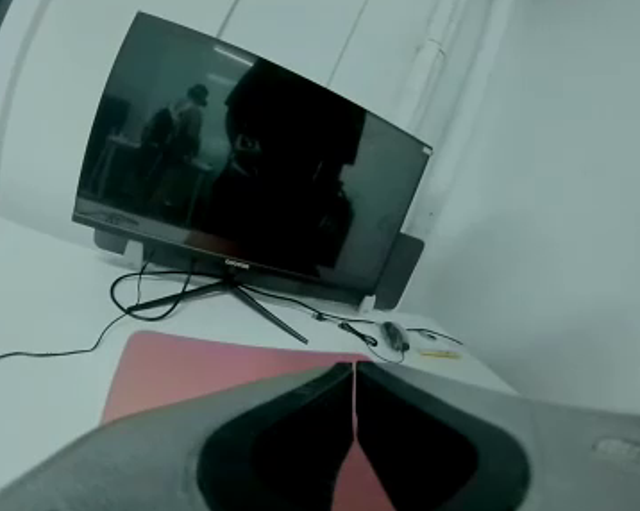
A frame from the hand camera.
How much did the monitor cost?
I can't tell the monitor's price from this photo.
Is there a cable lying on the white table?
Yes, there is.
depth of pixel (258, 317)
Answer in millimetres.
570 mm
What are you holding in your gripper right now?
Nothing that I can see.
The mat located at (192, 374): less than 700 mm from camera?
yes
